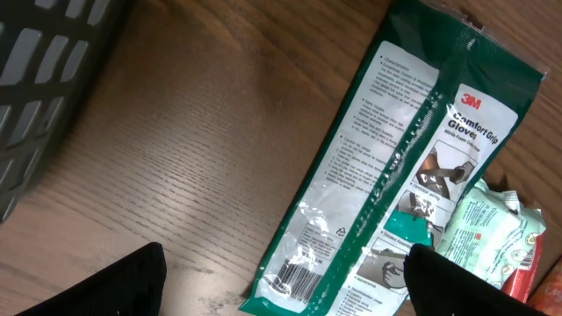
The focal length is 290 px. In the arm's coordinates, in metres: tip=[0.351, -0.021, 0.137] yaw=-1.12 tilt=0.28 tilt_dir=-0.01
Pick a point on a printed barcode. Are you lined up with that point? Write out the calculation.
Printed barcode: pixel (297, 281)
Going straight down, the gripper lands at: (260, 163)
Error right in the picture ≈ 0.032 m
Error up in the picture ≈ -0.104 m
Picture right, in the arm's axes = (cos(yaw), sin(yaw)) = (cos(-1.12), sin(-1.12)) = (0.436, -0.900)
Picture up, in the arm's axes = (-sin(yaw), cos(yaw)) = (0.900, 0.436)
Move = error right * picture right + error up * picture up = 0.032 * (0.436, -0.900) + (-0.104) * (0.900, 0.436) = (-0.080, -0.074) m
Target = tip + move = (0.351, -0.021) + (-0.080, -0.074) = (0.271, -0.095) m
Distance to move = sqrt((-0.080)^2 + (-0.074)^2) = 0.109 m
Lined up (within 0.02 m)? 0.109 >= 0.02, so no
